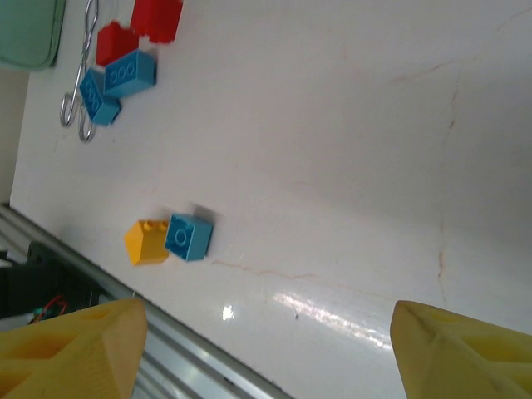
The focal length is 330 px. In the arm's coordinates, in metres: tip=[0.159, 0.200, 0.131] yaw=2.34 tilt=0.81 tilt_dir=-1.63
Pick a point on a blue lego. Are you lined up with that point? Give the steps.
Blue lego: at (189, 233)
Spot straight below the gripper: (387, 273)
Error right in the image ≈ -0.153 m
Error up in the image ≈ 0.022 m
Image right, in the arm's axes = (cos(yaw), sin(yaw)) = (cos(2.34), sin(2.34)) = (-0.696, 0.718)
Image up, in the arm's axes = (-sin(yaw), cos(yaw)) = (-0.718, -0.696)
Move = error right * image right + error up * image up = -0.153 * (-0.696, 0.718) + 0.022 * (-0.718, -0.696) = (0.091, -0.125) m
Goal = tip + move = (0.159, 0.200) + (0.091, -0.125) = (0.250, 0.075) m
Length of the move = sqrt(0.091^2 + (-0.125)^2) = 0.155 m
Lined up (within 0.02 m)? 0.155 >= 0.02, so no
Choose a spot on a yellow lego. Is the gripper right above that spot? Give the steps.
Yellow lego: at (145, 238)
Spot straight below the gripper: (387, 273)
Error right in the image ≈ -0.198 m
Error up in the image ≈ 0.017 m
Image right, in the arm's axes = (cos(yaw), sin(yaw)) = (cos(2.34), sin(2.34)) = (-0.696, 0.718)
Image up, in the arm's axes = (-sin(yaw), cos(yaw)) = (-0.718, -0.696)
Move = error right * image right + error up * image up = -0.198 * (-0.696, 0.718) + 0.017 * (-0.718, -0.696) = (0.126, -0.154) m
Goal = tip + move = (0.159, 0.200) + (0.126, -0.154) = (0.285, 0.046) m
Length of the move = sqrt(0.126^2 + (-0.154)^2) = 0.199 m
Lined up (within 0.02 m)? 0.199 >= 0.02, so no
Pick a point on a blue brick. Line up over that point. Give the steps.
Blue brick: at (130, 75)
Spot straight below the gripper: (387, 273)
Error right in the image ≈ -0.243 m
Error up in the image ≈ 0.181 m
Image right, in the arm's axes = (cos(yaw), sin(yaw)) = (cos(2.34), sin(2.34)) = (-0.696, 0.718)
Image up, in the arm's axes = (-sin(yaw), cos(yaw)) = (-0.718, -0.696)
Move = error right * image right + error up * image up = -0.243 * (-0.696, 0.718) + 0.181 * (-0.718, -0.696) = (0.039, -0.300) m
Goal = tip + move = (0.159, 0.200) + (0.039, -0.300) = (0.198, -0.100) m
Length of the move = sqrt(0.039^2 + (-0.300)^2) = 0.303 m
Already lined up (within 0.02 m)? 0.303 >= 0.02, so no
